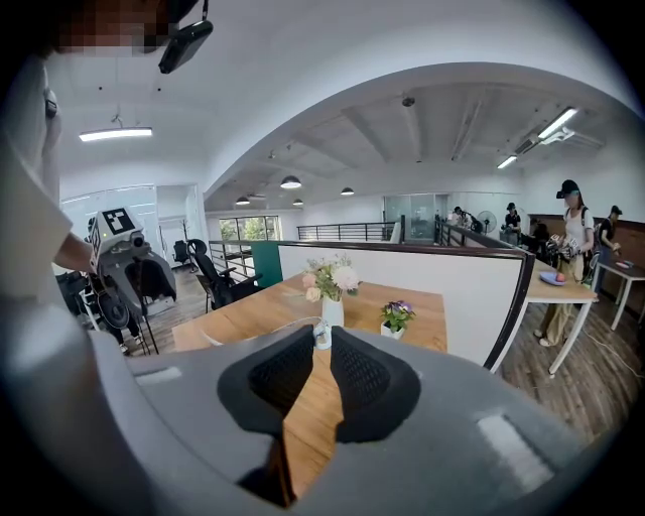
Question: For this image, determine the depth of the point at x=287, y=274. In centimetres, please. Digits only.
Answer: 146.4

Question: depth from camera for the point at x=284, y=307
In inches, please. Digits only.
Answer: 28.7

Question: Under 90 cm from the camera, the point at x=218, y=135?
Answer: no

